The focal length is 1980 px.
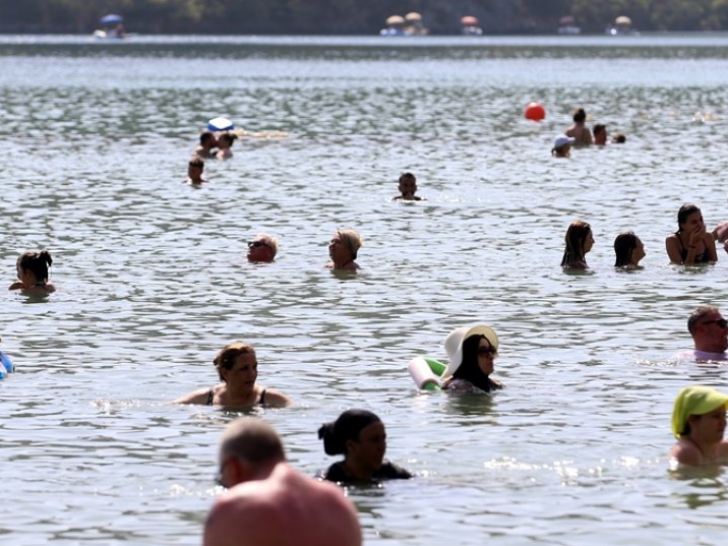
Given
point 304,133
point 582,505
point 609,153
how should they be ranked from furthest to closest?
point 304,133, point 609,153, point 582,505

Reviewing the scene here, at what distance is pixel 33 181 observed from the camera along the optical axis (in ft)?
172

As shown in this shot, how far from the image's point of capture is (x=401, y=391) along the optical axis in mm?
22286

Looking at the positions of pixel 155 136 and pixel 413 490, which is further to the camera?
pixel 155 136

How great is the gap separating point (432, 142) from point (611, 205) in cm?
2370

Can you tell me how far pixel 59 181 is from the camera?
52.6 meters

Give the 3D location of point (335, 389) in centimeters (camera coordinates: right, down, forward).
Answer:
(-33, 133, 2246)

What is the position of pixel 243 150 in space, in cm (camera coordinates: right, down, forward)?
(-393, -398, 6453)

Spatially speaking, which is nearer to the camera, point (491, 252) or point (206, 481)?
point (206, 481)

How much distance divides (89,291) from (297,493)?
823 inches

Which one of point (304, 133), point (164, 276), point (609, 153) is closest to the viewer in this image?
point (164, 276)

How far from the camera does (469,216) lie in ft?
142

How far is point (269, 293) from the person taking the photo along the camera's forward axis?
3112 centimetres

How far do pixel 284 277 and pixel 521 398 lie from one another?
1156cm

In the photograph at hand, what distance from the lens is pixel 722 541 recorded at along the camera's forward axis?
15946 millimetres

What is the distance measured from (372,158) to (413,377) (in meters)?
38.9

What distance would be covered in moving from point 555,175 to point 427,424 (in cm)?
3448

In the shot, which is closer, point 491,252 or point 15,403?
point 15,403

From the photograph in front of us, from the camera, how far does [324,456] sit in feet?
62.2

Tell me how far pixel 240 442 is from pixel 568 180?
139 ft

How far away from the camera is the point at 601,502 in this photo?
17.2m

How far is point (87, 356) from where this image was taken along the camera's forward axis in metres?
24.9

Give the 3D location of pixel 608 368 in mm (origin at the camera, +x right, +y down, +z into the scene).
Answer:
(2954, 1155, 23941)
